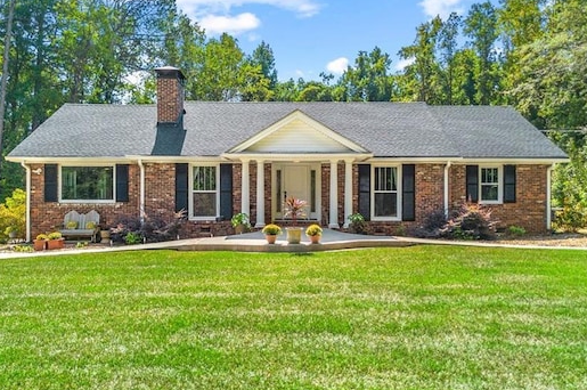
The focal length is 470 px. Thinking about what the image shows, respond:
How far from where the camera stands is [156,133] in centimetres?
1728

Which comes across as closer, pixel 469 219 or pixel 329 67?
pixel 469 219

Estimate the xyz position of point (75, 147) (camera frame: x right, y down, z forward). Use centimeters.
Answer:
(-740, -161, 1608)

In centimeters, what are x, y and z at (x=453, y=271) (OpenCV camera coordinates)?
(304, 147, 895)

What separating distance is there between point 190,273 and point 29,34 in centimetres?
2743

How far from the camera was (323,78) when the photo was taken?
2230 inches

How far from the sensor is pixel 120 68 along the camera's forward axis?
31.6 metres

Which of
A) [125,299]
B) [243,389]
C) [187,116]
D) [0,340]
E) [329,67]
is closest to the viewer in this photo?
[243,389]

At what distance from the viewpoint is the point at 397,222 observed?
15906 mm

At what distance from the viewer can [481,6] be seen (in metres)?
38.8

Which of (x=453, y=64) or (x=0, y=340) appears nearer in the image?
(x=0, y=340)

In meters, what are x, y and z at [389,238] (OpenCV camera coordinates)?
(2.80, 1.28, 13.72)

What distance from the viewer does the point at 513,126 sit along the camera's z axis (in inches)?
739

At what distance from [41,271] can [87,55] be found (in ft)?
78.8

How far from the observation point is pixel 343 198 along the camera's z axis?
15.9 m

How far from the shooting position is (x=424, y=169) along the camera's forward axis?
52.0 ft

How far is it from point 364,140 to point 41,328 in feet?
43.1

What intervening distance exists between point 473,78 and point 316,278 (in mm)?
35252

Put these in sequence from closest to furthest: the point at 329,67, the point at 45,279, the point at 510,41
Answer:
the point at 45,279 → the point at 510,41 → the point at 329,67

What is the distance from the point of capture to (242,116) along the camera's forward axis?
62.5 ft

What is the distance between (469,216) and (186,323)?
1126 cm

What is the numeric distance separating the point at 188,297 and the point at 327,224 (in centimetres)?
945

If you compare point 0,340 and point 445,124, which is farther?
point 445,124
